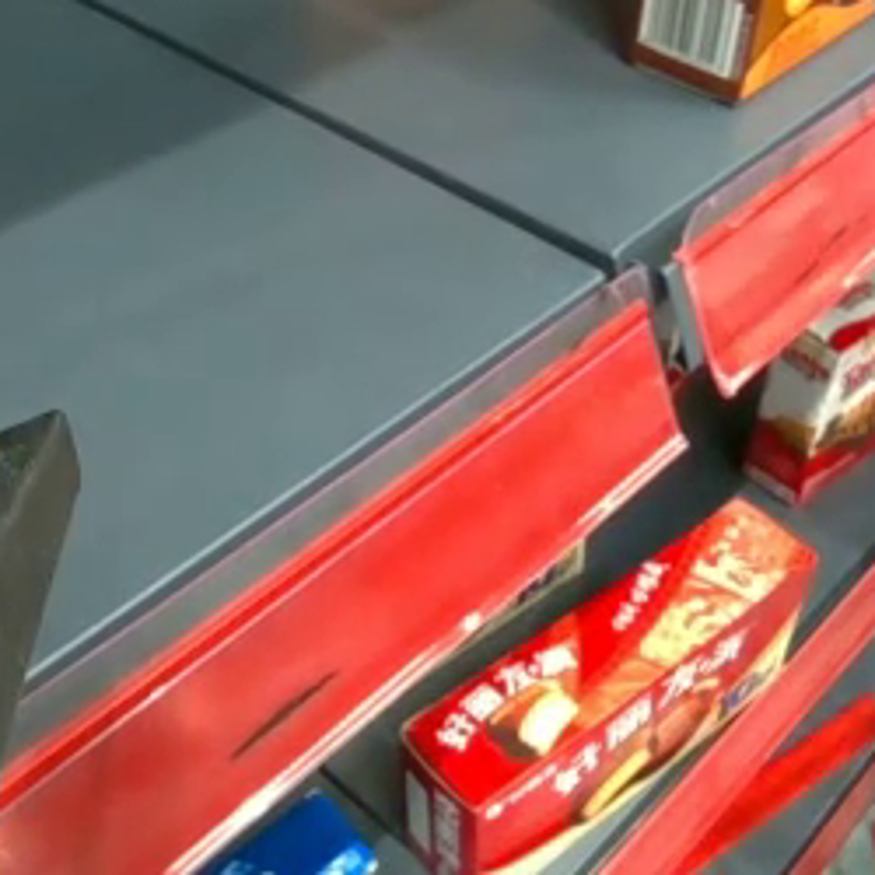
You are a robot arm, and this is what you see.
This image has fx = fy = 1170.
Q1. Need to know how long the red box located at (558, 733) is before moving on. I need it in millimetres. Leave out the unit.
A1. 256

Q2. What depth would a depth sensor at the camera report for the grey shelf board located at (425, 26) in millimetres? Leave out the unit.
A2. 347

